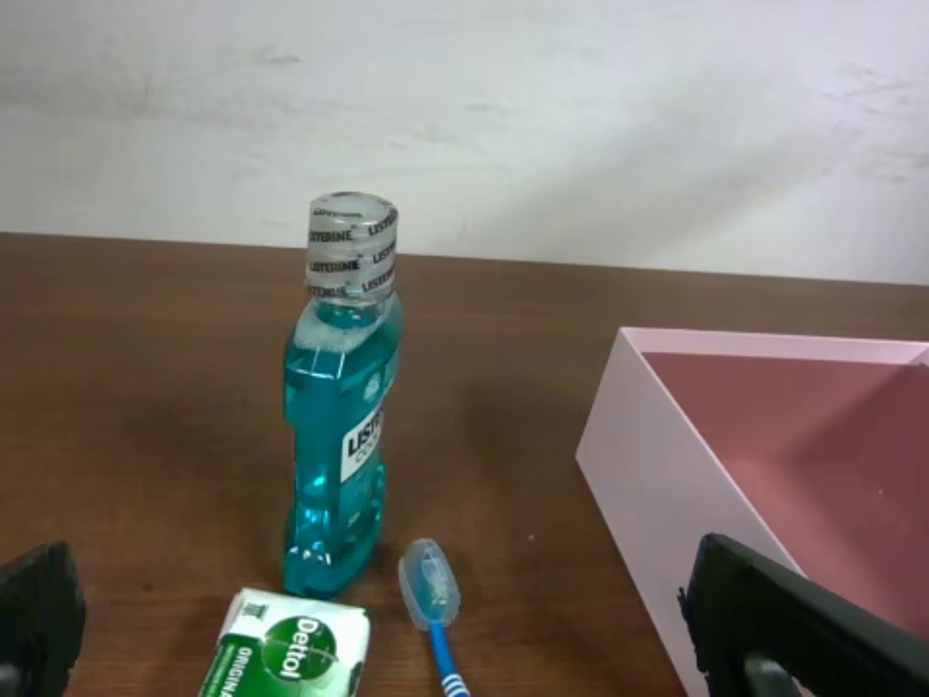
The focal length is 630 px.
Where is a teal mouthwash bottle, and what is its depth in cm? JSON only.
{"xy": [347, 330], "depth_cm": 22.4}
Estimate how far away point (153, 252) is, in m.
0.581
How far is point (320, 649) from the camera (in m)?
0.229
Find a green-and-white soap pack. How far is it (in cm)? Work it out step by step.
Location: (293, 645)
Edges: (220, 641), (363, 665)
Size in pixels = √((363 - 220)² + (665 - 641)²) = 145 px
Actual size ≈ 5.3 cm
Depth = focal length × actual size / size in pixels = 630 × 5.3 / 145 = 23.0 cm
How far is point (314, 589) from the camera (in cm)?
27.1
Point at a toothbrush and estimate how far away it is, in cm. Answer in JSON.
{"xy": [424, 577], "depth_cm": 27.6}
